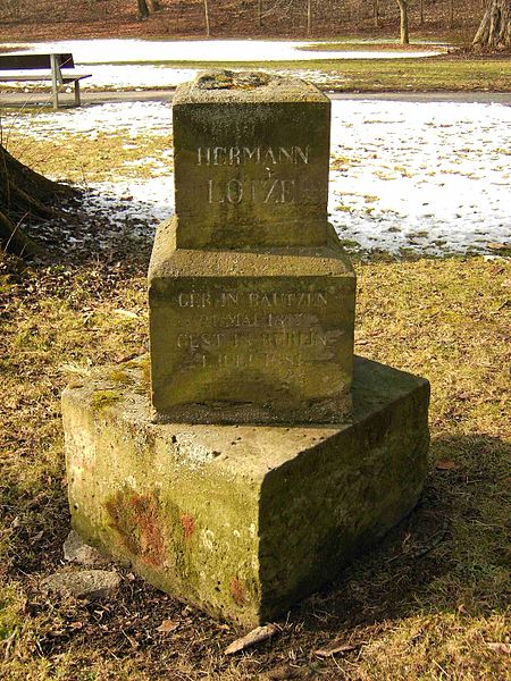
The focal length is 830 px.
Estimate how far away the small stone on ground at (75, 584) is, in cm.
340.8
